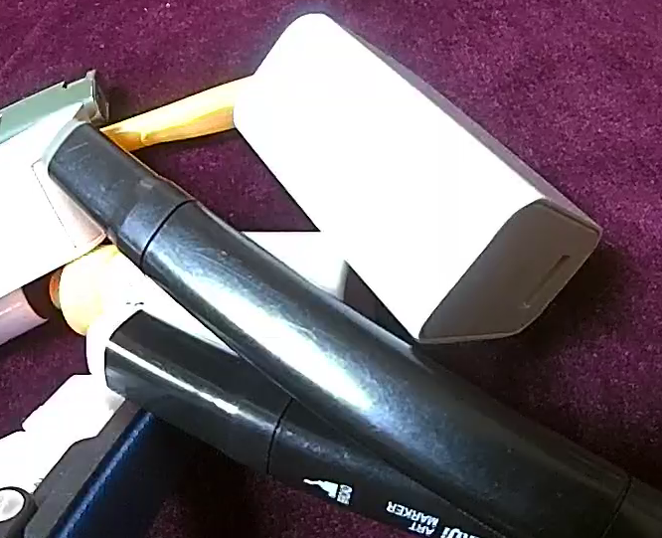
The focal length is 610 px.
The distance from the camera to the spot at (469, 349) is 115 mm.
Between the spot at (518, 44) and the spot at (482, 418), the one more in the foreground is the spot at (482, 418).
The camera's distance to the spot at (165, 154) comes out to 155 mm.
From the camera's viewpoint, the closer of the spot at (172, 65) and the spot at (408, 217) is the spot at (408, 217).
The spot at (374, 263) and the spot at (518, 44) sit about 99 mm from each other.
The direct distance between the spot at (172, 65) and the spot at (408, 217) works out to 119 mm.
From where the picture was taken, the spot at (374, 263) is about 87 mm away.
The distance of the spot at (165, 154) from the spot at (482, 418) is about 112 mm.
